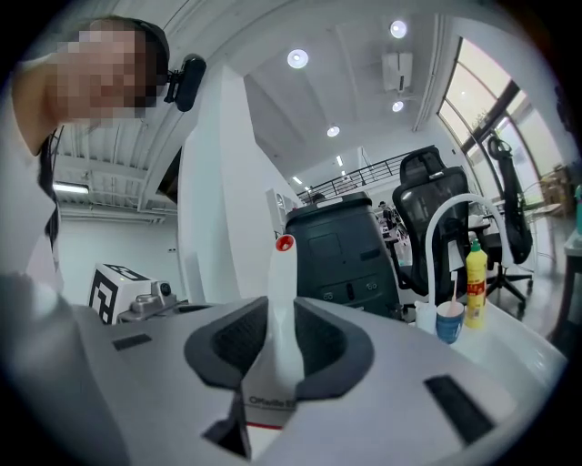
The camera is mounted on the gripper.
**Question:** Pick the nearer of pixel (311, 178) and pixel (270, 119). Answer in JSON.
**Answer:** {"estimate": "pixel (270, 119)"}

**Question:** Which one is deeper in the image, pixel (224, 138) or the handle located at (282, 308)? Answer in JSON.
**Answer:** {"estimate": "pixel (224, 138)"}

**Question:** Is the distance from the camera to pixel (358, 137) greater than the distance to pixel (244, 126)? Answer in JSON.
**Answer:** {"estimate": true}

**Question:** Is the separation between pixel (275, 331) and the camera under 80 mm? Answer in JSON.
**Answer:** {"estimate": false}

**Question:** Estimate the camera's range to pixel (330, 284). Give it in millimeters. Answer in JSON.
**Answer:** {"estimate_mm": 646}

